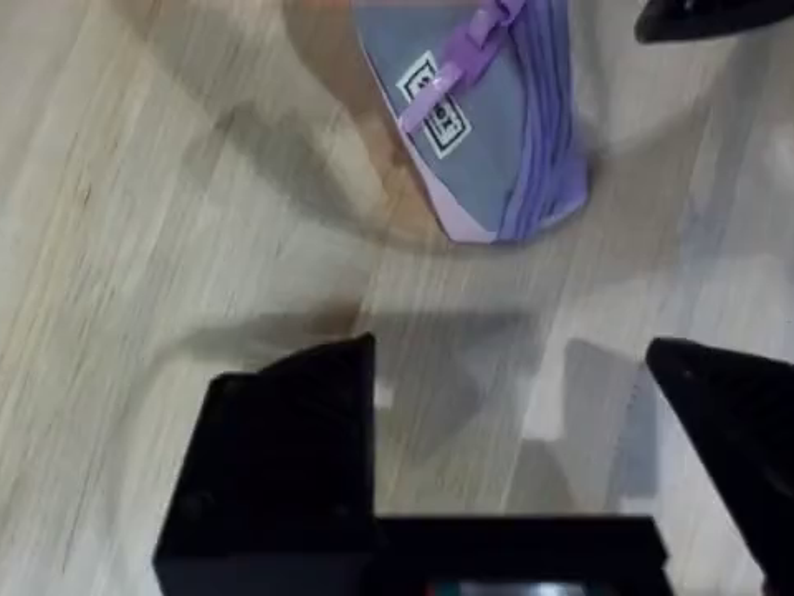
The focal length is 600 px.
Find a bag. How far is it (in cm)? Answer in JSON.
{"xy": [468, 60], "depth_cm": 22.9}
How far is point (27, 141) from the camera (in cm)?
30.2
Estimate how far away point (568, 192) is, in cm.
27.5
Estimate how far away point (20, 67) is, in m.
0.306
